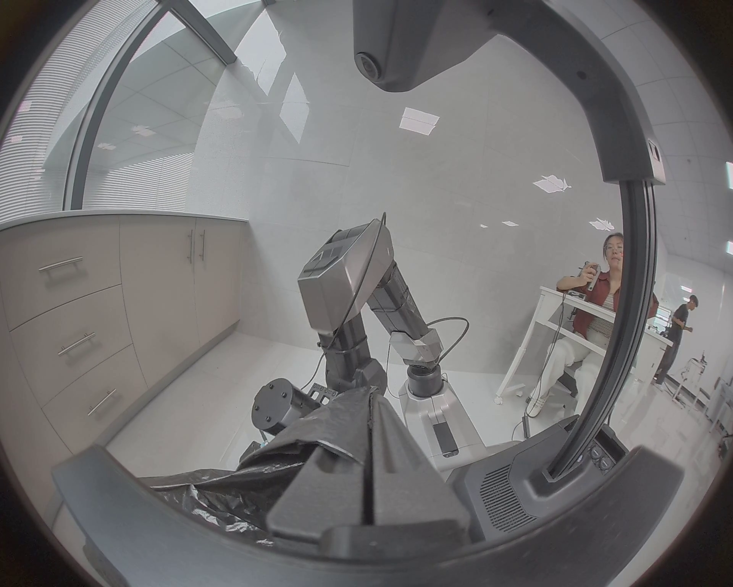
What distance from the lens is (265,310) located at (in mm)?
1237

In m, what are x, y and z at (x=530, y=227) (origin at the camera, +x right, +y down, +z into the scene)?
(1.158, -0.475, 1.101)

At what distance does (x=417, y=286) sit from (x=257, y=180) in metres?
1.20

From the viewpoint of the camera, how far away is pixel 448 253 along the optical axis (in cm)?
115.6

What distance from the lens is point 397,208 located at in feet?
3.56

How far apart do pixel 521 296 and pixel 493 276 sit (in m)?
0.33

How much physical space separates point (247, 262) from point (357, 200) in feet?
2.60

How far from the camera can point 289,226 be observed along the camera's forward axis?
1.10m

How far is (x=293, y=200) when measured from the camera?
41.79 inches

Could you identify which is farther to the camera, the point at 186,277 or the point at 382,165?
the point at 382,165

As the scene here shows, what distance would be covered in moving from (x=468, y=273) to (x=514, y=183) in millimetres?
716

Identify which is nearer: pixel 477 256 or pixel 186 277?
pixel 186 277

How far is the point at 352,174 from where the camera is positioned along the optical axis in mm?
1029

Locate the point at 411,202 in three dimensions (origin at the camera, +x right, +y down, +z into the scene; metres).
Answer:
(0.261, -0.540, 1.076)

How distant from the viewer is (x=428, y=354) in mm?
401

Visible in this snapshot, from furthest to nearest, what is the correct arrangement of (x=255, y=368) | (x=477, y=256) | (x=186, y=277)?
(x=477, y=256)
(x=255, y=368)
(x=186, y=277)

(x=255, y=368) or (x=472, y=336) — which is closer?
(x=255, y=368)

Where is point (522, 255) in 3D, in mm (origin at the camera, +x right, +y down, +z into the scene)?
(1093, -275, 1154)

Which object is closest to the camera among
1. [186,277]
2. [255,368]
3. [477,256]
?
[186,277]

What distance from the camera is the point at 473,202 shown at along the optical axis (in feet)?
3.51

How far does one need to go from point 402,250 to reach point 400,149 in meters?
0.61

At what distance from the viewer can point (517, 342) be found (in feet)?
4.37

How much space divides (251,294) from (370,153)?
1156 mm
